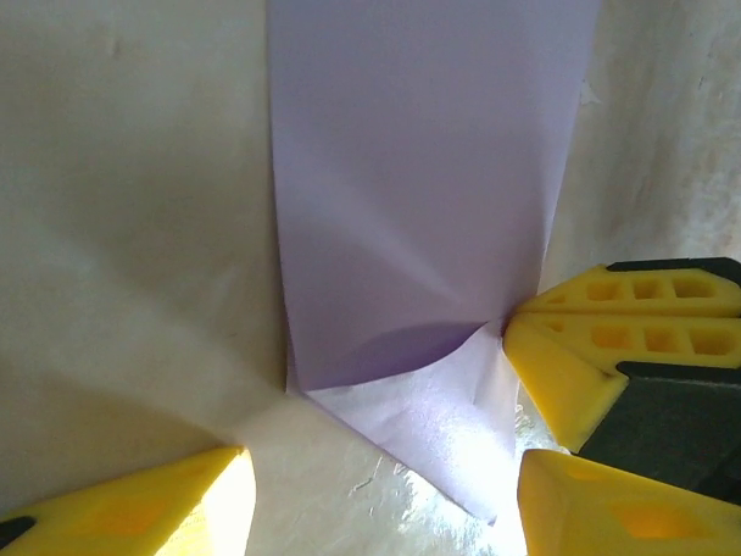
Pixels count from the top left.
vertical offset of the paper at (423, 115) from the tool axis in the gripper frame?
a. down: 62 mm
b. up: 62 mm
Answer:
b. up: 62 mm
Robot, how far forward along the gripper's pointing direction is the paper at (423, 115) from your fingertips?
a. 70 mm
b. 38 mm
Answer:
b. 38 mm
teleop check: sideways distance from claw to the paper at (423, 115)?
Answer:
Right: 8 mm.
